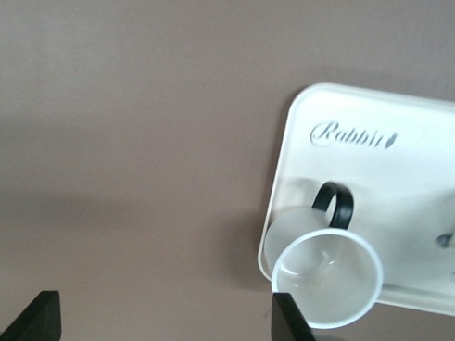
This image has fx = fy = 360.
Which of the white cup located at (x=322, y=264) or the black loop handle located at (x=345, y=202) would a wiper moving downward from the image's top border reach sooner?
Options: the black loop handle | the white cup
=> the black loop handle
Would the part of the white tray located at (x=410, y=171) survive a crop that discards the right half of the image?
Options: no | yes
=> no
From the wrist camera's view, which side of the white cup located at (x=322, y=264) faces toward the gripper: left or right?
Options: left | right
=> left
